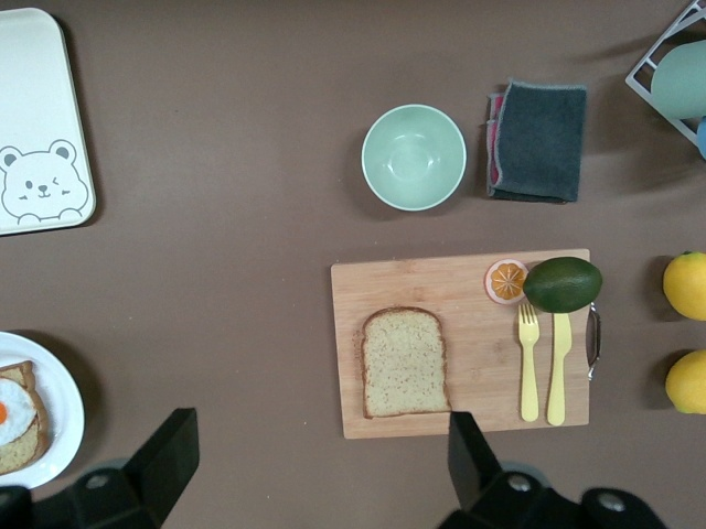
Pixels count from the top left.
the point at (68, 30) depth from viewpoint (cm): 53.2
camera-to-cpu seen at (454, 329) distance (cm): no cpu in this image
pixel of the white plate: (67, 410)
